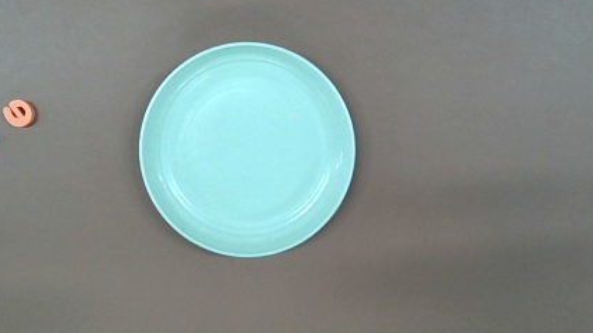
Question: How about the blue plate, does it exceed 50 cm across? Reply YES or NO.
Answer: NO

